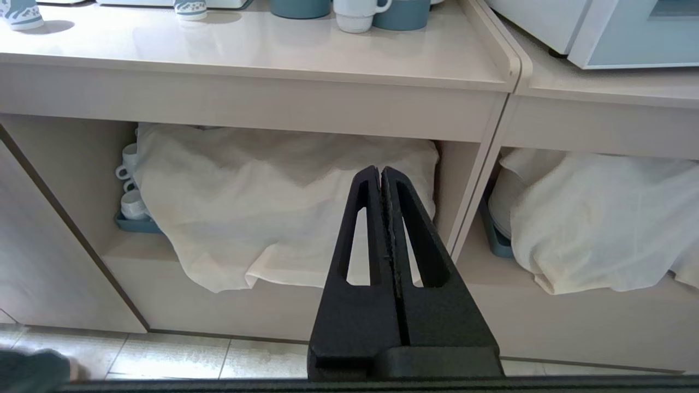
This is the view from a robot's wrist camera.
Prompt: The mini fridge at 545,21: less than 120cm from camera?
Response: Yes.

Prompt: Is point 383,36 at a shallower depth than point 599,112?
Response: No.

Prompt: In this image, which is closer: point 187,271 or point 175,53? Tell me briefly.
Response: Between point 187,271 and point 175,53, the lens is nearest to point 175,53.

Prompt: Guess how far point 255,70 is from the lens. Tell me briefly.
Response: The depth of point 255,70 is 50.0cm.

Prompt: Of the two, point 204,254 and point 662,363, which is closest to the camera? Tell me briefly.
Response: In the comparison between point 204,254 and point 662,363, the closer to the camera is point 204,254.

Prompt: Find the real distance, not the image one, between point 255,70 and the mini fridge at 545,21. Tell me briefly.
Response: A straight line from point 255,70 to the mini fridge at 545,21 would be 45.8cm long.

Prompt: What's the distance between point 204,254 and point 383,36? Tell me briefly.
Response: The direct distance between point 204,254 and point 383,36 works out to 62.0cm.

